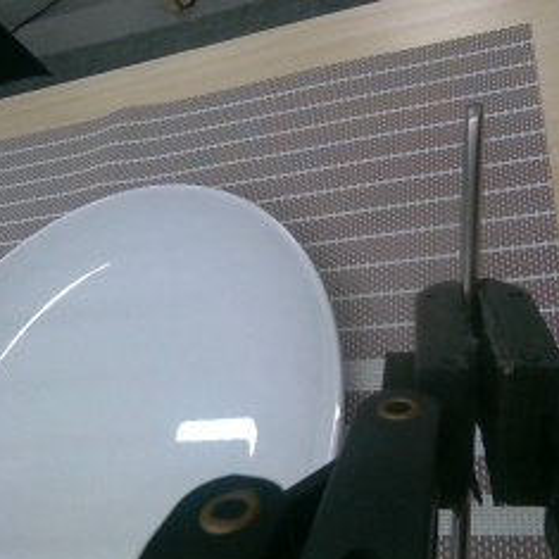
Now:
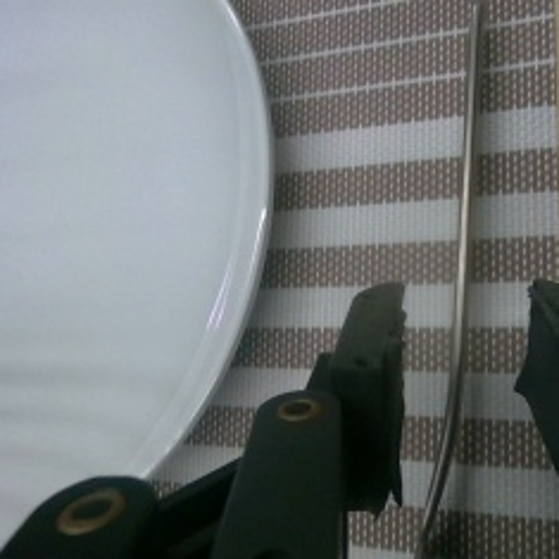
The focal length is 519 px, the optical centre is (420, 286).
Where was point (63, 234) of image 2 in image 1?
[139, 441]
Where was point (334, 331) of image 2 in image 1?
hidden
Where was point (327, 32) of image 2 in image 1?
[382, 277]
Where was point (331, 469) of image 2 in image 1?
on the gripper
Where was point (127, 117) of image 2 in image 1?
[211, 341]
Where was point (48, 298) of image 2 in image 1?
[117, 503]
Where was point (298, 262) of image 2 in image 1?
hidden
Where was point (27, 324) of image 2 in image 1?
[92, 529]
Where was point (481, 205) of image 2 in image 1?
hidden
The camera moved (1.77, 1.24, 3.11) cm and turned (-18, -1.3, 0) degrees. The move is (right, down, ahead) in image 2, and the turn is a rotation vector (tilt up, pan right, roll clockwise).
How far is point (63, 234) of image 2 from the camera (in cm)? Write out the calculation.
Match in image 1: (139, 441)
Lens distortion: small
Corrected for the turn = (139, 441) rotated by (18, 1.3, 0) degrees = (165, 273)
Parallax in x = 165 - 63 = 102 px
Pixels from centre = 165 - 420 = -255 px
Depth = (focal length · move right - pixels from centre · move ahead) / parallax = (519 · 1.77 - (-255) · 3.11) / 102 = (918.63 - (-793.05)) / 102 = 1711.68 / 102 = 16.8 cm
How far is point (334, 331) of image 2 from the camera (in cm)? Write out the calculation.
Match in image 1: hidden, so can't triangulate
Depth by eye ≈ 14.1 cm
